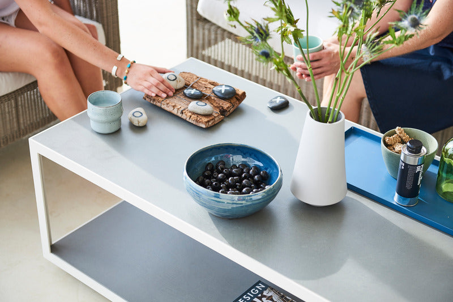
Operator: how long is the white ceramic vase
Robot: 0.21 m
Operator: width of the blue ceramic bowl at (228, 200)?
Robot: 0.21 m
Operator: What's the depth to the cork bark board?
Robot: 2.16 m
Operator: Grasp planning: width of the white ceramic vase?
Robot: 0.10 m
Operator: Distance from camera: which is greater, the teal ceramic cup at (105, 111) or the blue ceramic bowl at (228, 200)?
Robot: the teal ceramic cup
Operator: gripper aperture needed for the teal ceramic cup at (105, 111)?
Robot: 0.09 m
